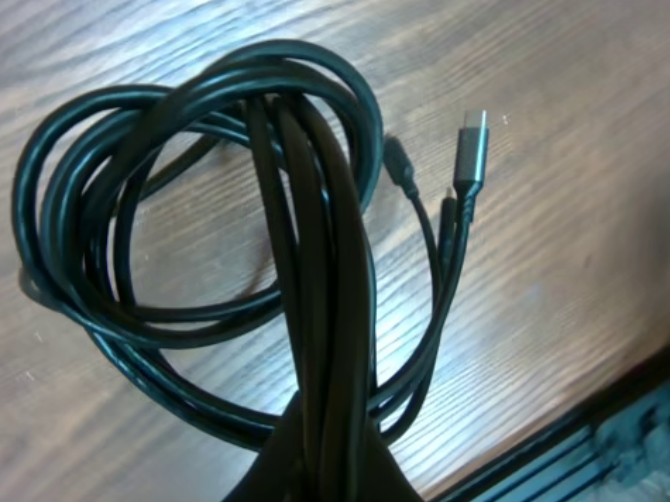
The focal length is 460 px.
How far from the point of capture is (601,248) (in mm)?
326

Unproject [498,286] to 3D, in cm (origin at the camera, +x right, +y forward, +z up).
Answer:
(11.2, 31.3, -2.5)

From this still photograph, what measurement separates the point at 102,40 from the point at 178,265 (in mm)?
122

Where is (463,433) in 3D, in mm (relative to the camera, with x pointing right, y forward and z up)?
(94, 336, -134)

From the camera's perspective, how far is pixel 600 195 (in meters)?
0.315

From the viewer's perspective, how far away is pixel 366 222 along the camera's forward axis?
11.05 inches

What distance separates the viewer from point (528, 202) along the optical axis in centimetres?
30.3

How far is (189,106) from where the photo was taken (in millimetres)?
105

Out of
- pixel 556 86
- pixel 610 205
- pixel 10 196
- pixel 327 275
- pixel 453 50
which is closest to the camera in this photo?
pixel 327 275

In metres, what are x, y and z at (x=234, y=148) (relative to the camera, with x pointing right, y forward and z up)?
(-0.055, 0.253, 0.056)

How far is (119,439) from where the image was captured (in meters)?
0.276

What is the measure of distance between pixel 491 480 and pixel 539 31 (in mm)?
308

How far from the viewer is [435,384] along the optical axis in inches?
12.61

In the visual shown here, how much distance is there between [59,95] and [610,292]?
37.4 centimetres

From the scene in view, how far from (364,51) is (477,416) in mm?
262

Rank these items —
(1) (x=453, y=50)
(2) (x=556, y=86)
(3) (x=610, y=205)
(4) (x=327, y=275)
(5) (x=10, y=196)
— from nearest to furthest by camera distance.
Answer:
(4) (x=327, y=275) < (5) (x=10, y=196) < (1) (x=453, y=50) < (2) (x=556, y=86) < (3) (x=610, y=205)

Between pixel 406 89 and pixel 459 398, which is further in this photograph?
pixel 459 398

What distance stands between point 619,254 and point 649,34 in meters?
0.147

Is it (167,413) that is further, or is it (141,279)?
(167,413)

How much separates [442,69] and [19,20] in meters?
0.221

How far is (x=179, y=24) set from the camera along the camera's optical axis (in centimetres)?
23.3

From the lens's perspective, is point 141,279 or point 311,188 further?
point 141,279

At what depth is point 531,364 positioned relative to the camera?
0.336 metres
